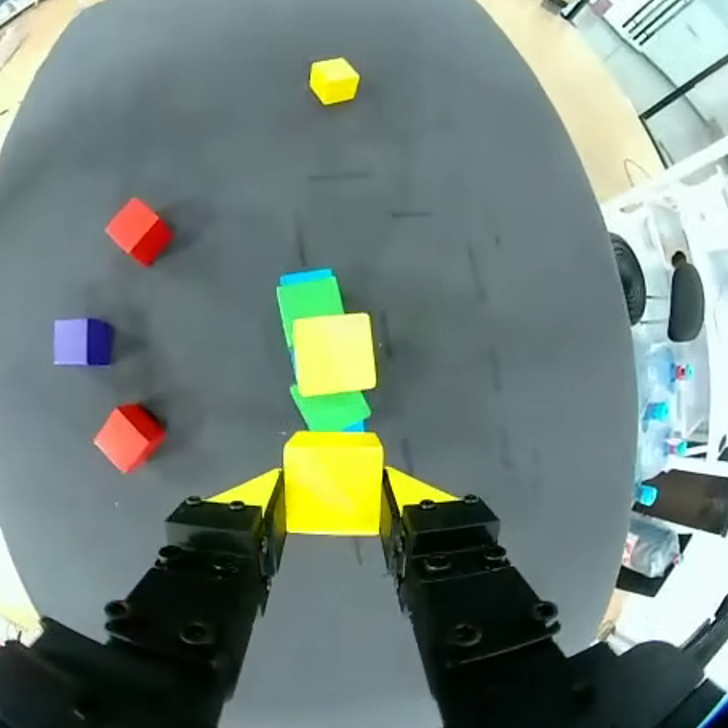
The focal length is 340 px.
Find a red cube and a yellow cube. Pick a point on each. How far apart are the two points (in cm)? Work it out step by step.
Red cube: pixel (140, 232), depth ≈ 17.4 cm
Yellow cube: pixel (332, 344), depth ≈ 13.1 cm
Offset across the image ≈ 14.2 cm
Depth offset = 17.4 - 13.1 = 4.3 cm
Total distance = sqrt(offset across the image^2 + depth offset^2) = sqrt(14.2^2 + 4.3^2) = 14.8 cm
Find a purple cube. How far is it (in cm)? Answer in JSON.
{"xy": [84, 341], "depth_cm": 16.3}
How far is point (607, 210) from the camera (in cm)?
106.8
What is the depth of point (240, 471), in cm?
20.5
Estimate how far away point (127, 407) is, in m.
0.179
